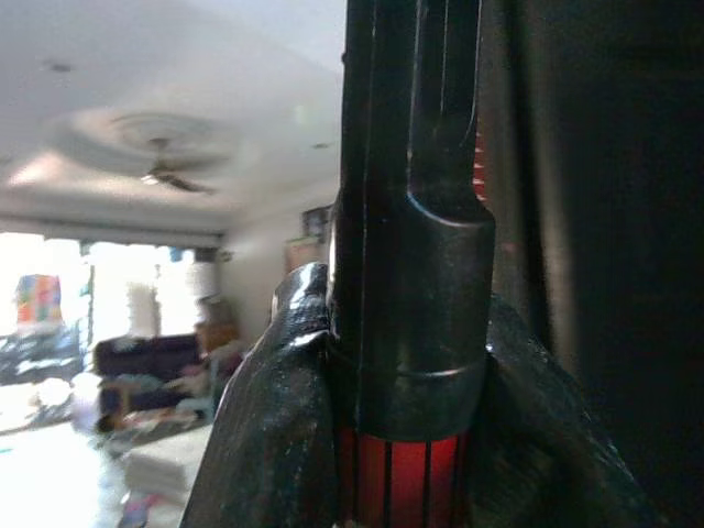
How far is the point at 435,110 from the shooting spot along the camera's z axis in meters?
0.059

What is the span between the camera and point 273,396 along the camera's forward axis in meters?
0.059

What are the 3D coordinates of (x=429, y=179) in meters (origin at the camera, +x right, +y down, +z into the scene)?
(0.010, -0.011, 0.059)

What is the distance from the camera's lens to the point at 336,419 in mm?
64

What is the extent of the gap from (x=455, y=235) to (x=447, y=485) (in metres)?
0.036

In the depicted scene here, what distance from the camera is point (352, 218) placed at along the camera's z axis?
0.060m

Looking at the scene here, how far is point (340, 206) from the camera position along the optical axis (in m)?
0.062

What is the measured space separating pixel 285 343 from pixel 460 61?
4.7cm

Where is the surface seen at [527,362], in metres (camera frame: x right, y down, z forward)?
(0.024, 0.014, 0.062)

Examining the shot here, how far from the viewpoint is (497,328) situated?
6.8cm

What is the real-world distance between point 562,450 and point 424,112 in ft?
0.150

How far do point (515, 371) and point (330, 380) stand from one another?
26 mm

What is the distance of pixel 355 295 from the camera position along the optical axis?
0.198 ft

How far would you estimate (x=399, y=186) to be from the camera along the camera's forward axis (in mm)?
57

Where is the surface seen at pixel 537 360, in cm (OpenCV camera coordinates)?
(2.6, 1.3, 6.3)

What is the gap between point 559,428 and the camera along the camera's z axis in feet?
0.180

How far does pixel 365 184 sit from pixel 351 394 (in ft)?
0.094
